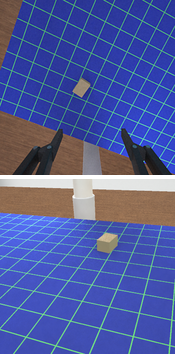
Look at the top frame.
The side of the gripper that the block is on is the left.
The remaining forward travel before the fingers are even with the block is 18.0 centimeters.
